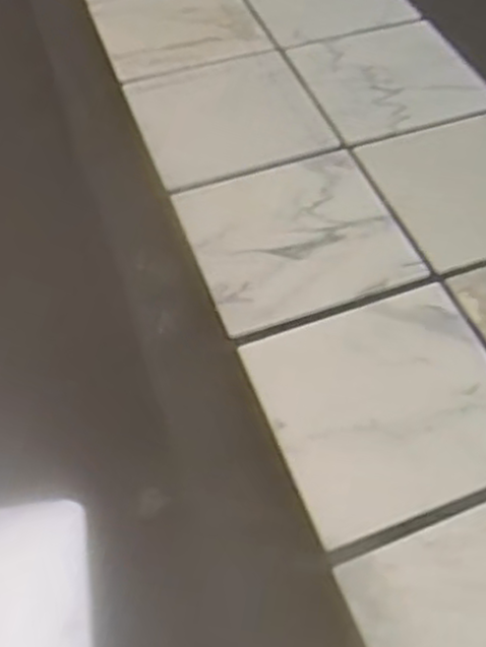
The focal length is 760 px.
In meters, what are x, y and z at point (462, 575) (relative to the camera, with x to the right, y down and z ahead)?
(0.233, 0.269, 0.782)

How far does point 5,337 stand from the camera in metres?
1.912

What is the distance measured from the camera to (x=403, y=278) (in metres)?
1.012

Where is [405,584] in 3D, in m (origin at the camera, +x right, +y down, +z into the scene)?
(0.172, 0.277, 0.784)

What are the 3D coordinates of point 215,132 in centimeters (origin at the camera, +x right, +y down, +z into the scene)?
(-4.3, -30.6, 122.5)

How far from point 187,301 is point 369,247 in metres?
0.265

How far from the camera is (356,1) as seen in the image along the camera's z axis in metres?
1.359

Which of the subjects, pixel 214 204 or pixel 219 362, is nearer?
pixel 219 362

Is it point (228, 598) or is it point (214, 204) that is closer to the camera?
point (228, 598)

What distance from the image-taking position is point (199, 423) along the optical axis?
938 millimetres

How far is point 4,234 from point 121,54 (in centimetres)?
68.3

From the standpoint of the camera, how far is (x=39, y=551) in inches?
17.28

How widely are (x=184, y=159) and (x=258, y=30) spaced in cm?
32.5

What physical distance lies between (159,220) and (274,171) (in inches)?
7.55

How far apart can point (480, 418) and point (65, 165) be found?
1.128 meters

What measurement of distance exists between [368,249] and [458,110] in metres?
0.326

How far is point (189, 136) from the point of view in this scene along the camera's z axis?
48.93 inches

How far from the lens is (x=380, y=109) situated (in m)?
1.221

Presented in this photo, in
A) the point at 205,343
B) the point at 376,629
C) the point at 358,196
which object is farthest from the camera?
the point at 358,196

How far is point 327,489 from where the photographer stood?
2.830 ft

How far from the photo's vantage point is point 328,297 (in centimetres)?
100.2

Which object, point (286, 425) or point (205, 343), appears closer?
point (286, 425)

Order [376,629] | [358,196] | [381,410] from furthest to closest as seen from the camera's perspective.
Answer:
[358,196], [381,410], [376,629]
